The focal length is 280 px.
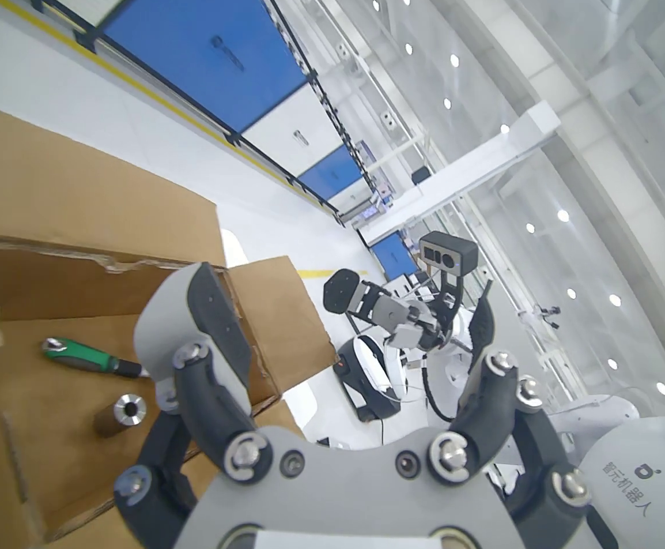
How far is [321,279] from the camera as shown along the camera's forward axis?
3416 mm

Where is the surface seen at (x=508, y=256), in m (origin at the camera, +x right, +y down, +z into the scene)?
(4.053, -0.403, 6.035)

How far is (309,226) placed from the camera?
396.0cm

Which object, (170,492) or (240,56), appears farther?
(240,56)

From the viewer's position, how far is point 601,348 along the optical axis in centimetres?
513.3

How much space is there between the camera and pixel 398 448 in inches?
2.37

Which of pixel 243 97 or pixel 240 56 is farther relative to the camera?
pixel 243 97

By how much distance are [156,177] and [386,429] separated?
9.623 ft

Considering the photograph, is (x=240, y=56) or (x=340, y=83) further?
(x=340, y=83)

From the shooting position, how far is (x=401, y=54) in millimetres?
5633

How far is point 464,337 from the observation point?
375mm

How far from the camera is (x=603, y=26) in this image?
9.165 feet

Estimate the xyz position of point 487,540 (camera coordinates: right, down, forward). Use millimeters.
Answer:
(29, 50, 47)

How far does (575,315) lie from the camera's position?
5.37 m

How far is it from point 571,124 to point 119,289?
5.49m

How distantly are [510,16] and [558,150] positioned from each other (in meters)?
2.20

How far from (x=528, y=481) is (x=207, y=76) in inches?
115.60

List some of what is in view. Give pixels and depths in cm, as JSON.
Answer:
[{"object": "short metal cylinder", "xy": [123, 412], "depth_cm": 34.1}]
